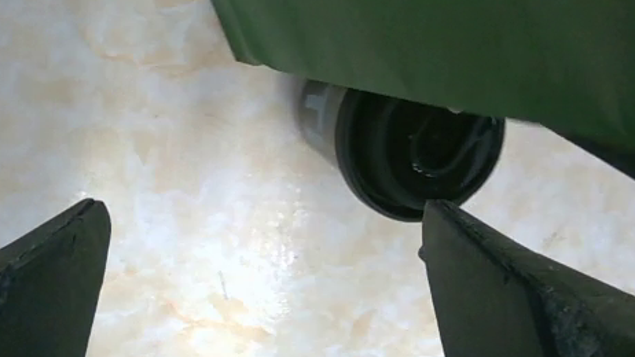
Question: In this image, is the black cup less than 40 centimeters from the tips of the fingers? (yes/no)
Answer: Yes.

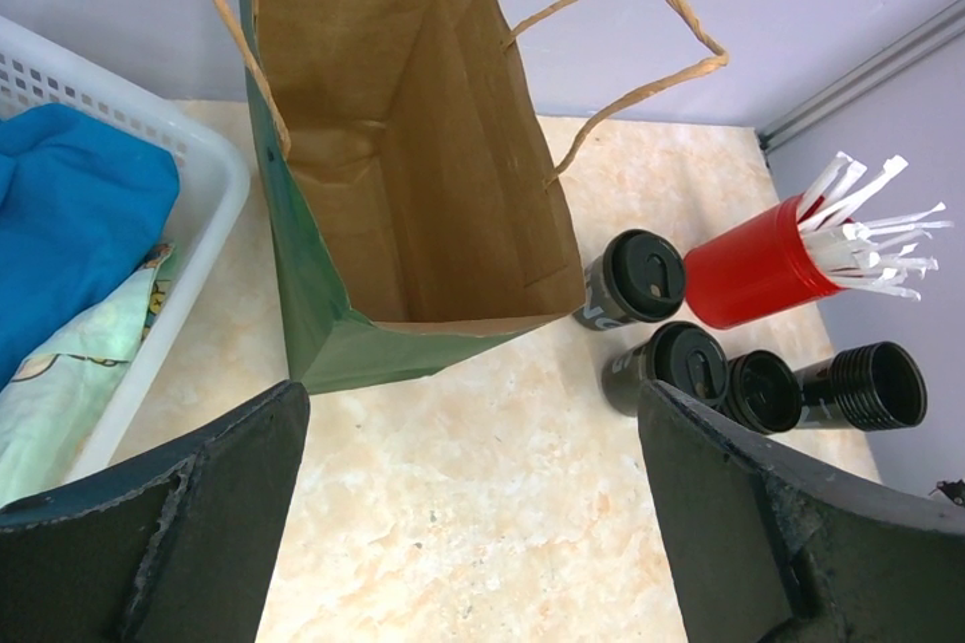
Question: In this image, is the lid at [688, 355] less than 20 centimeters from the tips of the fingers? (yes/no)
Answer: No.

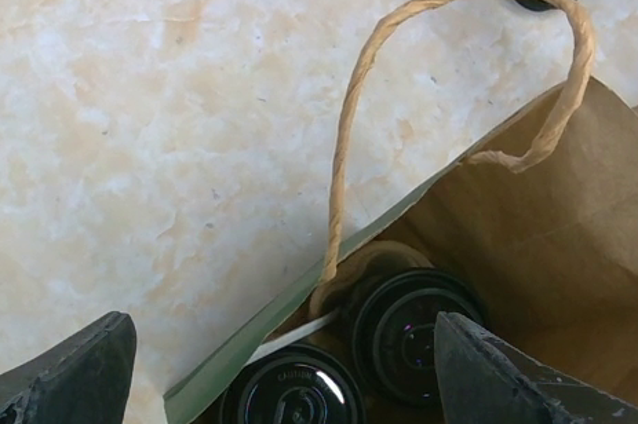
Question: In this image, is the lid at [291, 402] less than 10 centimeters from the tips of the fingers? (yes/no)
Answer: No.

